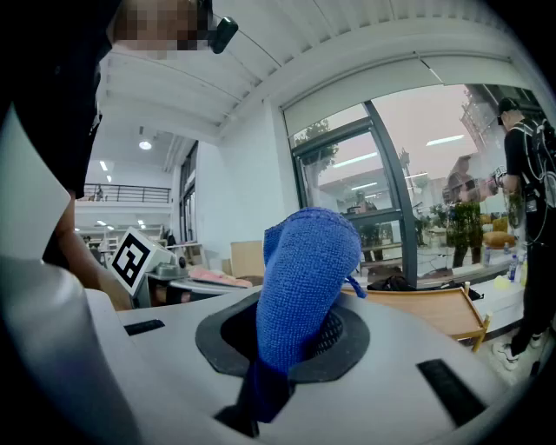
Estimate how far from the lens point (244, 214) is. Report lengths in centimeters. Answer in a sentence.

The depth of point (244, 214) is 145.3 centimeters.

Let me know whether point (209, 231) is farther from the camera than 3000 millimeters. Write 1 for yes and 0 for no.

0

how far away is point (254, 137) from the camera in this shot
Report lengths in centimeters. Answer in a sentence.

Relative to the camera, point (254, 137) sits at a depth of 137.5 centimeters.

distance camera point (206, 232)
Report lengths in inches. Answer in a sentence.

The distance between the lens and point (206, 232) is 85.9 inches.

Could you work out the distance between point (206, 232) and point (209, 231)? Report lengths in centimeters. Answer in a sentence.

As the crow flies, point (206, 232) to point (209, 231) is 17.2 centimeters.

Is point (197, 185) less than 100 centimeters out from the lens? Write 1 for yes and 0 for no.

0

